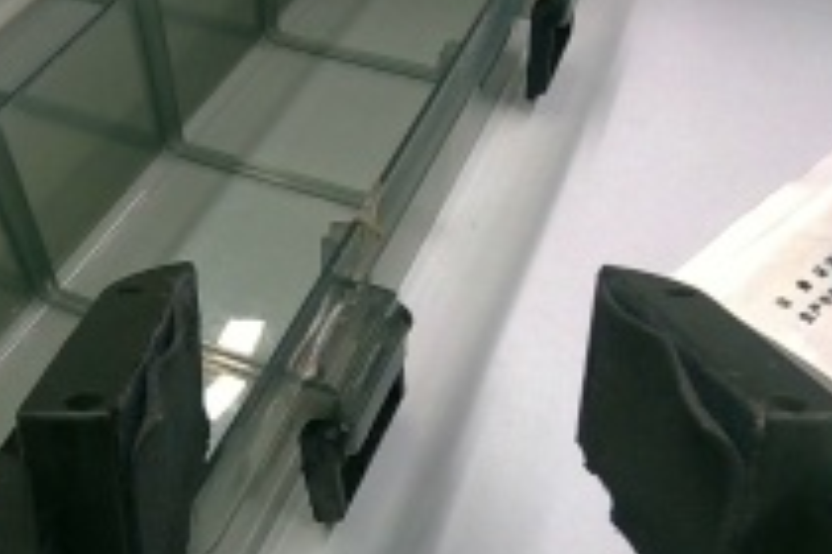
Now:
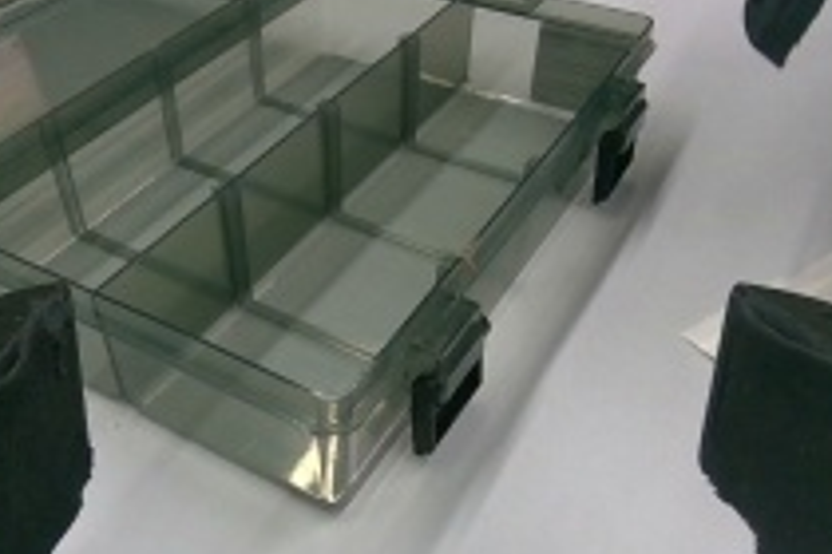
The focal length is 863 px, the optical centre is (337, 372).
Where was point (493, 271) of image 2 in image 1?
[406, 221]
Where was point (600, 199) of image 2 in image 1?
[536, 92]
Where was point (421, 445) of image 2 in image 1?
[324, 512]
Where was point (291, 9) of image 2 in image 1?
out of view
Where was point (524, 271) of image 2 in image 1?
[446, 205]
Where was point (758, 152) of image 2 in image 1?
[728, 12]
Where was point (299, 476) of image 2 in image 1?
out of view
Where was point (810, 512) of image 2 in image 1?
on the gripper
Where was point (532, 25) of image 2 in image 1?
out of view
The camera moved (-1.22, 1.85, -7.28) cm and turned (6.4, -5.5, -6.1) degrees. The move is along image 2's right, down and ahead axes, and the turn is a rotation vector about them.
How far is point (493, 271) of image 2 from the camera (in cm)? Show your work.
Same point in image 1: (406, 221)
Lens distortion: small
With the camera's turn undone = (406, 221) rotated by (-6.4, 5.5, 6.1) degrees = (499, 330)
Disparity in y = 330 - 271 = 59 px
Pixels from centre = 330 - 372 = -42 px
Depth = (focal length * move down - pixels from centre * move ahead) / disparity = (863 * 1.85 - (-42) * (-7.28)) / 59 = (1596.55 - 305.76) / 59 = 1290.79 / 59 = 21.9 cm
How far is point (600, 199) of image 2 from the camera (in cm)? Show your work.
Same point in image 1: (536, 92)
Lens distortion: small
With the camera's turn undone = (536, 92) rotated by (-6.4, 5.5, 6.1) degrees = (642, 216)
Disparity in x = 642 - 600 = 42 px
Pixels from centre = 642 - 337 = 305 px
Depth = (focal length * move right - pixels from centre * move ahead) / disparity = (863 * (-1.22) - 305 * (-7.28)) / 42 = (-1052.86 - (-2220.4)) / 42 = 1167.54 / 42 = 27.8 cm
